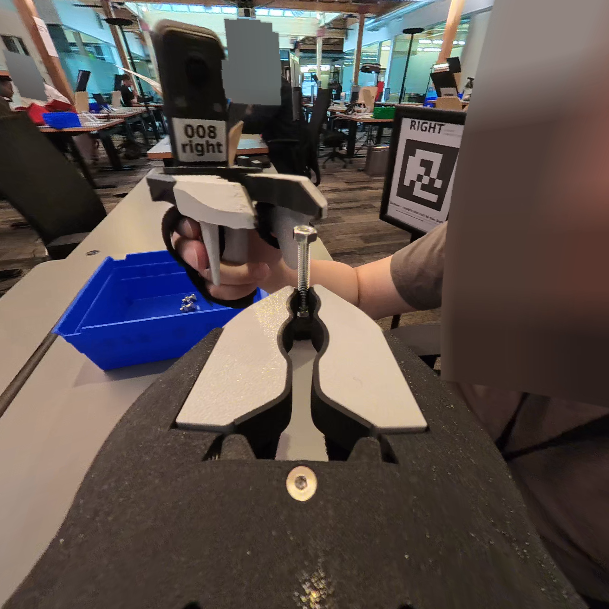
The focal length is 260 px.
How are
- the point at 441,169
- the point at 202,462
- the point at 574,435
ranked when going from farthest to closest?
the point at 441,169 → the point at 574,435 → the point at 202,462

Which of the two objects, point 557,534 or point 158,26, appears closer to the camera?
point 158,26

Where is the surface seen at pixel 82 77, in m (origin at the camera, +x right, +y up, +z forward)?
(-2.698, 2.756, 3.107)

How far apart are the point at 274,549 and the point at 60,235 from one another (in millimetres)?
1506

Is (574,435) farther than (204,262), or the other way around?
(574,435)

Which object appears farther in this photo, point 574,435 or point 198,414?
point 574,435

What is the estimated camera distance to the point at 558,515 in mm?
267

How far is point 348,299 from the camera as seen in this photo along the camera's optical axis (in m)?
0.406

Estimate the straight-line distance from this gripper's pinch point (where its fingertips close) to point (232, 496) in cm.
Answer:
10.7

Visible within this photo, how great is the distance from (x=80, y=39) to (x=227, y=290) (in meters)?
8.032

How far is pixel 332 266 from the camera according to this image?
0.394 m

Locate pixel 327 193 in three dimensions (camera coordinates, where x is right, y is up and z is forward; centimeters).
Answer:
(30.9, 147.3, 338.6)

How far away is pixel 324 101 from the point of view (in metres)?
1.969

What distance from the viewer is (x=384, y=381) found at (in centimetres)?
7.6

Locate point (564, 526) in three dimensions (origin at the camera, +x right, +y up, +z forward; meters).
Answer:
(0.268, -0.229, 0.264)

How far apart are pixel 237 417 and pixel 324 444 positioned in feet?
0.999

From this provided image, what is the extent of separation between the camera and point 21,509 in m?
0.274

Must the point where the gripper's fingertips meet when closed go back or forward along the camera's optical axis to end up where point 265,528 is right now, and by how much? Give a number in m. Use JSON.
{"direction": "back", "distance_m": 0.101}

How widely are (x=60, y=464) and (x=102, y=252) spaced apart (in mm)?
670

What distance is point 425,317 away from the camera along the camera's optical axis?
1.524 m

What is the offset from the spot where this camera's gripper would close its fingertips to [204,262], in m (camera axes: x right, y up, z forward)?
(-0.066, 0.020, 0.028)

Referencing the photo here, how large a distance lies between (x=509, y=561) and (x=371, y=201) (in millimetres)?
3450

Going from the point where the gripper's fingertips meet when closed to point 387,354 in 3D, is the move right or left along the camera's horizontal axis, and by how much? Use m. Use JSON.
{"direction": "right", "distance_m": 0.029}

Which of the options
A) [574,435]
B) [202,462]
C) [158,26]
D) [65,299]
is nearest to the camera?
[202,462]

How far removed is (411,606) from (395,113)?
861mm

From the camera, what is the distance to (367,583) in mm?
38

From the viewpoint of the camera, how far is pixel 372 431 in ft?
0.207
